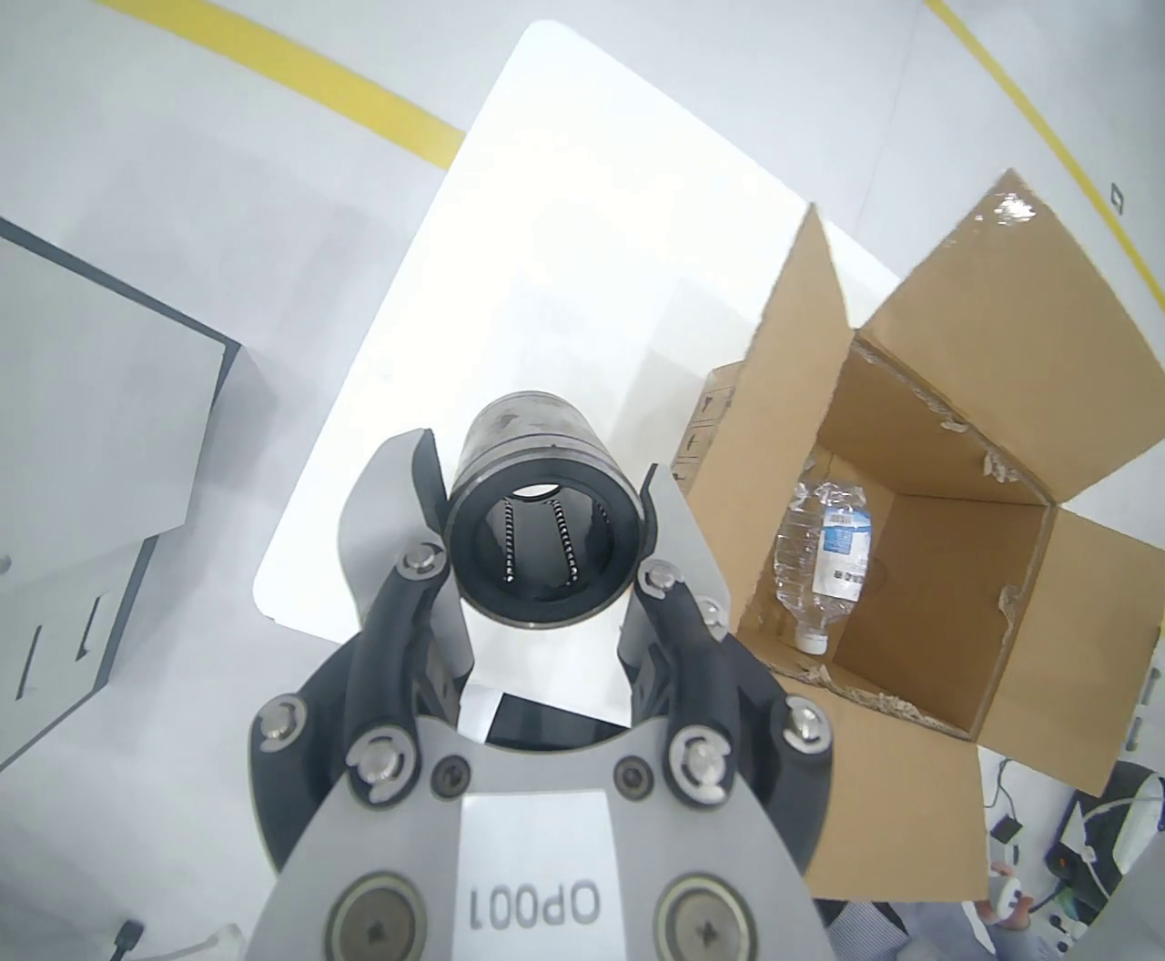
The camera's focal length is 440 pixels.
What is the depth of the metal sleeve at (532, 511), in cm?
10.5
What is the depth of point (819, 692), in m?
0.29
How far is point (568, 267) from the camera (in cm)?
39.5
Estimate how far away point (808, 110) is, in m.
1.18
